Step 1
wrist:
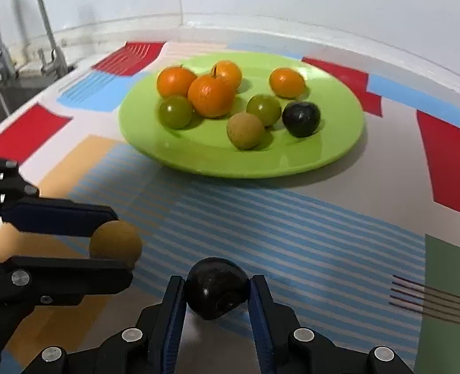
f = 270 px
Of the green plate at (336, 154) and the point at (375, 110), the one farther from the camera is the point at (375, 110).
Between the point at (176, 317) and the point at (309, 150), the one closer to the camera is the point at (176, 317).
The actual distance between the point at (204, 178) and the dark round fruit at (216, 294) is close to ten centimetres.
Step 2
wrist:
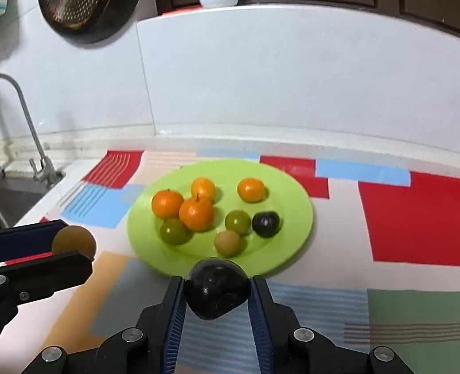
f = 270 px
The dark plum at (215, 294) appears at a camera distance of ten centimetres.
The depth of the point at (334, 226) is thirty-one centimetres.
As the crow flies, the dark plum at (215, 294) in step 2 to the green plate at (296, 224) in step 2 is twenty-one centimetres.
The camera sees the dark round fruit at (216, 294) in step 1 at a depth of ten centimetres.
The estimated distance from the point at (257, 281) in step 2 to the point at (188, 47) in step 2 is thirty-seven centimetres.
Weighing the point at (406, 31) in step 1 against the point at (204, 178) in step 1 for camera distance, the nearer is the point at (204, 178) in step 1.
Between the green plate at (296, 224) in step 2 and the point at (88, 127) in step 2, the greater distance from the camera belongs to the point at (88, 127) in step 2.
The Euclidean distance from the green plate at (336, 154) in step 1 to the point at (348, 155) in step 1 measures four centimetres.
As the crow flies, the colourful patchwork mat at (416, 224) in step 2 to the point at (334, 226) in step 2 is twelve centimetres.
